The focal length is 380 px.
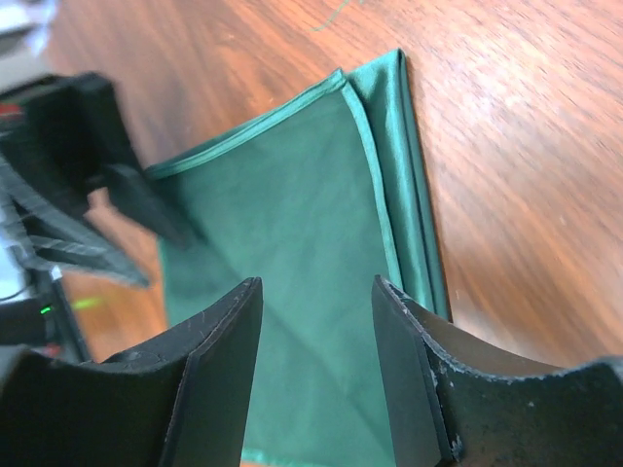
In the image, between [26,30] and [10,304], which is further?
[10,304]

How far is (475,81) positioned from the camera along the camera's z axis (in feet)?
0.596

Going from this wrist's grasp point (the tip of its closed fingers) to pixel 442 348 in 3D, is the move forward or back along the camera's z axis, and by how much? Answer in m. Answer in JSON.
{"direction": "back", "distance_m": 0.071}

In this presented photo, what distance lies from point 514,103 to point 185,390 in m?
0.178

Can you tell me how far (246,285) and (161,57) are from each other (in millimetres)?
284

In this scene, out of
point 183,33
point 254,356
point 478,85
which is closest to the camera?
point 254,356

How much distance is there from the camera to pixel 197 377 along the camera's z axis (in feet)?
0.235

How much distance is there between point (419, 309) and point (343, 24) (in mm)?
186

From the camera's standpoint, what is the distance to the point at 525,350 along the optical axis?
176 millimetres

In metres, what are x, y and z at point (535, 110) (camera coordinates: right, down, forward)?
(0.096, -0.057, 0.168)

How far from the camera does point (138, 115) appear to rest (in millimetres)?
352

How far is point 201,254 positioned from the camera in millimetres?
307

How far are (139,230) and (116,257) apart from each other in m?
0.128

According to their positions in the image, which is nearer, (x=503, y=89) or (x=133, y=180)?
(x=503, y=89)

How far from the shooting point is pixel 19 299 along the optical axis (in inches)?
19.23

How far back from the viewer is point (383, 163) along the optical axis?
0.207m

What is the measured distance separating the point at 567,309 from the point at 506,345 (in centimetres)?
3.1

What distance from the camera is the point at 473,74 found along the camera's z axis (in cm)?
18.2

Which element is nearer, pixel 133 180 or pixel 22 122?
pixel 22 122

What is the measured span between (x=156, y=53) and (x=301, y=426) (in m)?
0.326

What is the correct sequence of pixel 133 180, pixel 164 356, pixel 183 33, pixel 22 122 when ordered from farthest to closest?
1. pixel 183 33
2. pixel 133 180
3. pixel 22 122
4. pixel 164 356

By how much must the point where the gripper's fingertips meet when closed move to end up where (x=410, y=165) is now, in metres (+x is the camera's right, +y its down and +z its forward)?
(0.049, -0.056, 0.049)

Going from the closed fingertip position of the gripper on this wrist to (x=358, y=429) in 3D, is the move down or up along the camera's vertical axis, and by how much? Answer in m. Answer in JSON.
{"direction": "down", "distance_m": 0.097}

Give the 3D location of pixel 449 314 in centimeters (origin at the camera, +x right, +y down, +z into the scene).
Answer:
(6.7, 3.8, 19.6)

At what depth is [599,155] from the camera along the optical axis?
0.511ft

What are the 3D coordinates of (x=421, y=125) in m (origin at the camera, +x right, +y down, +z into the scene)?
(0.053, -0.059, 0.199)

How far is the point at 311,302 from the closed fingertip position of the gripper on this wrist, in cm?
9.9
